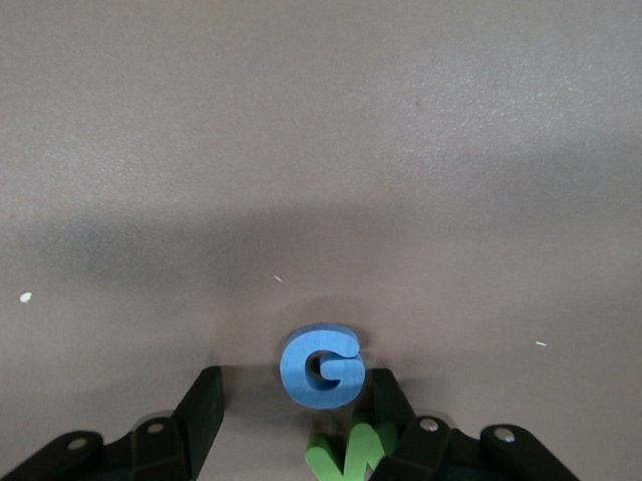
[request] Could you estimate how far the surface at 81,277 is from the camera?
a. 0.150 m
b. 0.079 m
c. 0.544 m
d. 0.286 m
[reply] a.
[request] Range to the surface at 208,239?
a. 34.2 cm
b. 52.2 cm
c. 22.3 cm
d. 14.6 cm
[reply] d.
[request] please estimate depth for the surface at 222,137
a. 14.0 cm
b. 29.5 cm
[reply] a.
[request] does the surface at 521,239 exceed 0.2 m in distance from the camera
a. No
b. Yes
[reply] a.
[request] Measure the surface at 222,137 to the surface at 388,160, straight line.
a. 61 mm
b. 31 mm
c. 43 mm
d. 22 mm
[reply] a.
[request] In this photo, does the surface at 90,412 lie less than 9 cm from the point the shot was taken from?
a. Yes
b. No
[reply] b.
